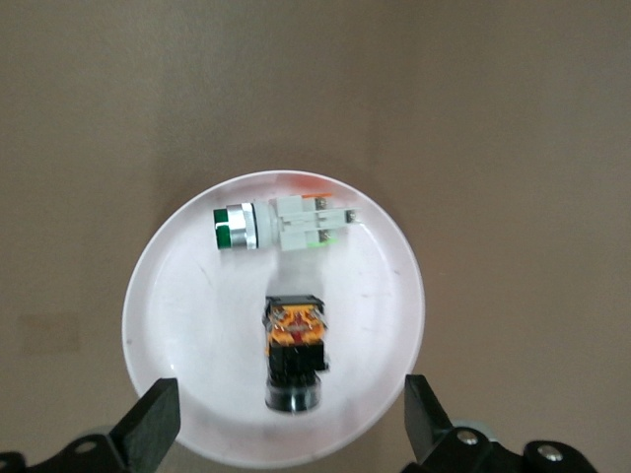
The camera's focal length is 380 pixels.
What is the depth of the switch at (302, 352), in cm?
22.3
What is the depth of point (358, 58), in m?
0.249
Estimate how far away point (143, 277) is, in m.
0.222
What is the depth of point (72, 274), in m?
0.216
